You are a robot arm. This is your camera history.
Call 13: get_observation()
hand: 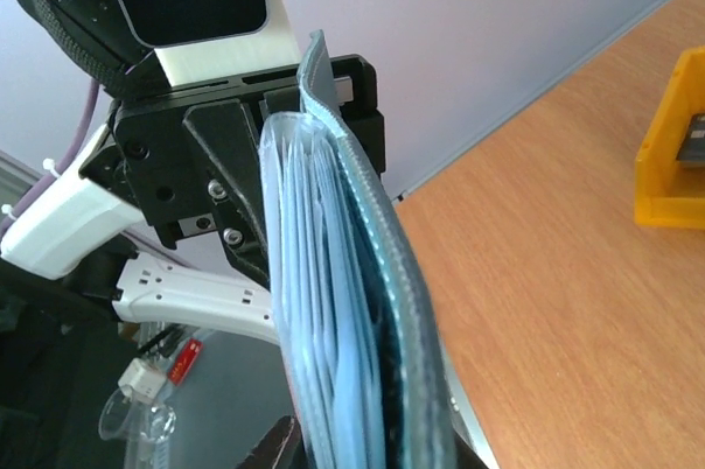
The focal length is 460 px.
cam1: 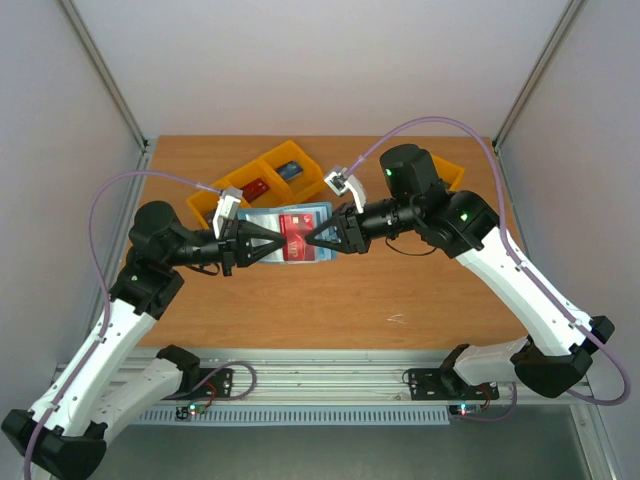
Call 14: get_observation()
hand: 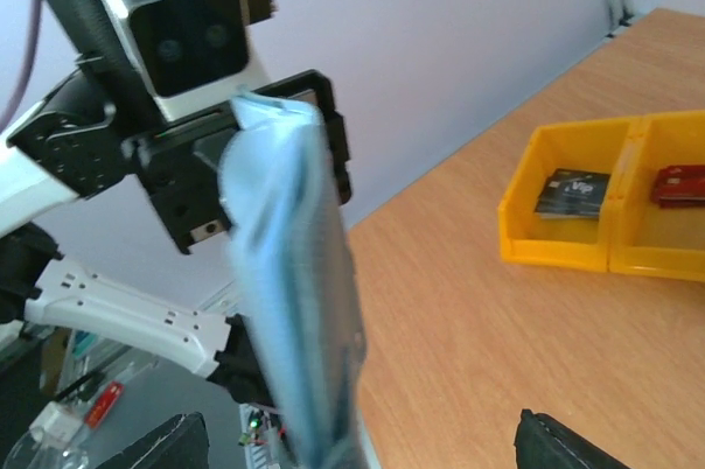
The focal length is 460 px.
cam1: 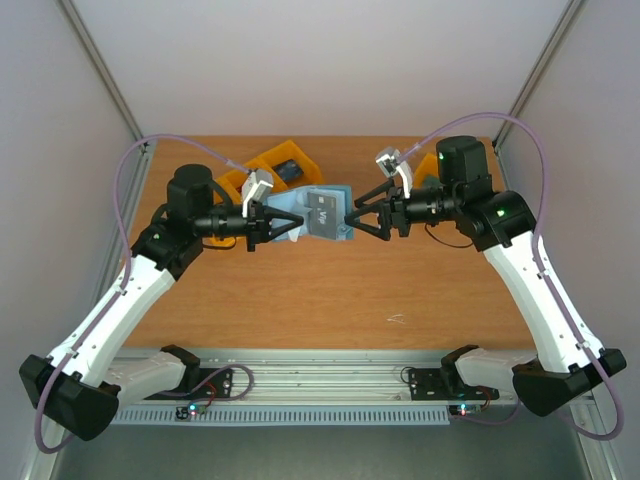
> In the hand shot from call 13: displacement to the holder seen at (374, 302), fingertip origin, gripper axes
right by 0.2 cm, up by 3.6 cm, back by 0.7 cm
